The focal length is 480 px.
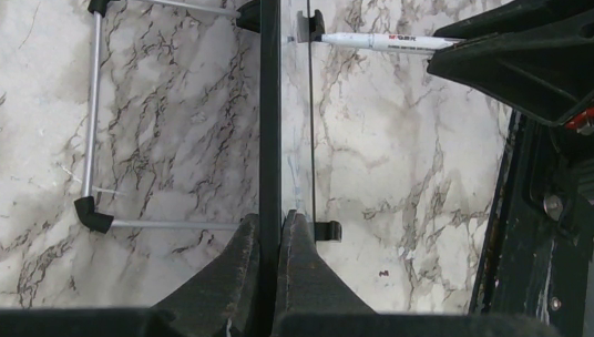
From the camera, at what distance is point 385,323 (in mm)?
34

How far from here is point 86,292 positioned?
26.9 centimetres

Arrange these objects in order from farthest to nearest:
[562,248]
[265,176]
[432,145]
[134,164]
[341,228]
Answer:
[562,248] → [432,145] → [341,228] → [134,164] → [265,176]

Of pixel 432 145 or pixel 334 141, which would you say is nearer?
pixel 334 141

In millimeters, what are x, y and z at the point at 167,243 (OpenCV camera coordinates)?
(-80, 46, 298)

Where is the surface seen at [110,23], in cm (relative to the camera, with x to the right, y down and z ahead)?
(-12.3, -9.5, 31.3)

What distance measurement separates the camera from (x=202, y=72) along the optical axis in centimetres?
33.8

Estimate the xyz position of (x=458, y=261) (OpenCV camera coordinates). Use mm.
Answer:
(140, 80, 415)

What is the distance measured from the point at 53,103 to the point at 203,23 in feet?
0.392

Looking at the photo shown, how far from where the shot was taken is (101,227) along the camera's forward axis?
273mm

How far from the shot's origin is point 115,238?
283 millimetres

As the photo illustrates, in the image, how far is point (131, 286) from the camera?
0.281 metres

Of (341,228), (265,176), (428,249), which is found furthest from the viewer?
(428,249)

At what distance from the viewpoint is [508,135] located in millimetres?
493

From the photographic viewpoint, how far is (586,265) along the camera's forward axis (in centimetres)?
49.5

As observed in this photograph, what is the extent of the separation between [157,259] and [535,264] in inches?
14.10

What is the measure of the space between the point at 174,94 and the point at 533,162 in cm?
36.8

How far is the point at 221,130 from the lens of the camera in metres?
0.334

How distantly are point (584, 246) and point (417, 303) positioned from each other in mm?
240

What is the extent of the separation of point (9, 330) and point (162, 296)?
0.886 feet

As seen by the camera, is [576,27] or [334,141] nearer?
[576,27]

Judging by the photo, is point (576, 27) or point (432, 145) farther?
point (432, 145)

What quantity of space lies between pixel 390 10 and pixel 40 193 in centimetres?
33.9
